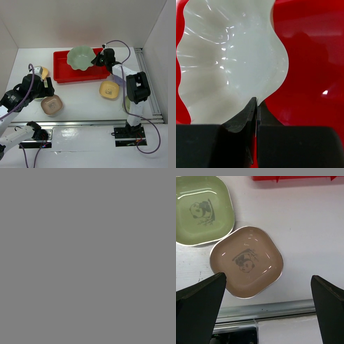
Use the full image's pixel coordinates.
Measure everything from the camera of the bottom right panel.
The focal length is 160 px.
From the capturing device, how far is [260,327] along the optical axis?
1.286 ft

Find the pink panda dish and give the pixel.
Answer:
[246,262]

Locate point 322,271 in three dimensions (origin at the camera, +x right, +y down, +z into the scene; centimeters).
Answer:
(16.4, 3.1, 40.6)

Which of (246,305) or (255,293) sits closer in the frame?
(255,293)

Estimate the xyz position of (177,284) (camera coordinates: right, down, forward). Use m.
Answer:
(-0.185, 0.057, 0.374)

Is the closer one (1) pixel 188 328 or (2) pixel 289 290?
(1) pixel 188 328

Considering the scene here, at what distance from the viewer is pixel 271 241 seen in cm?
35.4

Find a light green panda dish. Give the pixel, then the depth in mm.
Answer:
(195,209), 367 mm

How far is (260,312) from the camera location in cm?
41.5

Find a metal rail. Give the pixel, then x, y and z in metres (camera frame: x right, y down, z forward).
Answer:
[306, 304], at (0.124, 0.117, 0.413)

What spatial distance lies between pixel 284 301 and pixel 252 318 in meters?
0.094

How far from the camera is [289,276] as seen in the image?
39.8 centimetres

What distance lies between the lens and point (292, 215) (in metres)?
0.391

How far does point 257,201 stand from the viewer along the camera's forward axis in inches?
14.99

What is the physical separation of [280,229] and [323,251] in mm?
128

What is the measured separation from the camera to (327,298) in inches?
3.92

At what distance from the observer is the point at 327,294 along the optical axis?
98 millimetres

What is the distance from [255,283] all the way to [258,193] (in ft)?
0.716

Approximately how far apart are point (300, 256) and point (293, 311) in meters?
0.147
